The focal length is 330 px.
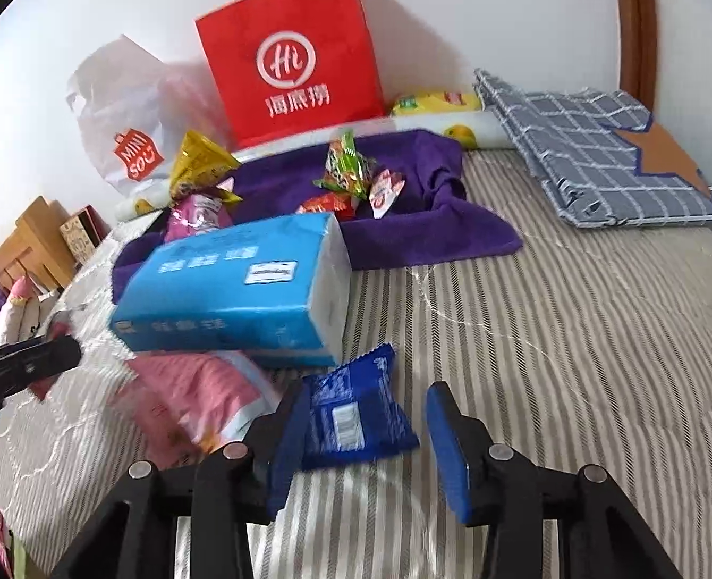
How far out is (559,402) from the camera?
5.38 inches

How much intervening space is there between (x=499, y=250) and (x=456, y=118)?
0.763 ft

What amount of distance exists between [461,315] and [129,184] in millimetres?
572

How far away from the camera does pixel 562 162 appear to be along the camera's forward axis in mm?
238

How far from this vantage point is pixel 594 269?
0.630 feet

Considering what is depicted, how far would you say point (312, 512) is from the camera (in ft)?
0.412

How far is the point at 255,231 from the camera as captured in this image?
197mm

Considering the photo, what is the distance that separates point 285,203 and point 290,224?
160 millimetres

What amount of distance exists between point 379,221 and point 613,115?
404 mm

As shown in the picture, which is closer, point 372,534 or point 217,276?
point 372,534

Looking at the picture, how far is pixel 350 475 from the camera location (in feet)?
0.448

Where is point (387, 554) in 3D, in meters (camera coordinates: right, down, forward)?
(0.012, 0.113, 0.106)

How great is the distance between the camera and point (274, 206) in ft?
1.133

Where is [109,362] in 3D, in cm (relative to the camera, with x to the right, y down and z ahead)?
(-22.5, 6.3, 23.1)

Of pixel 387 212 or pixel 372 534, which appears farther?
pixel 387 212

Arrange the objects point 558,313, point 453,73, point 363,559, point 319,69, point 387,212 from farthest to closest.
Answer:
point 453,73 > point 319,69 > point 387,212 > point 558,313 > point 363,559

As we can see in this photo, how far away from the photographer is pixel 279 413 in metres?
0.092

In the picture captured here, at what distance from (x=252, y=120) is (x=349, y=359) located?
0.409 meters

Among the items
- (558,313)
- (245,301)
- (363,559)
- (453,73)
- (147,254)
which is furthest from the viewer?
(453,73)

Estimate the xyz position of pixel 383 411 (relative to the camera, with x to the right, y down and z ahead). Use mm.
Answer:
(13, 56, 142)

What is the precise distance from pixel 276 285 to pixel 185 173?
21.0 centimetres

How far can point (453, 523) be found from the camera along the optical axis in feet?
0.361

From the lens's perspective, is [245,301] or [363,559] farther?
[245,301]
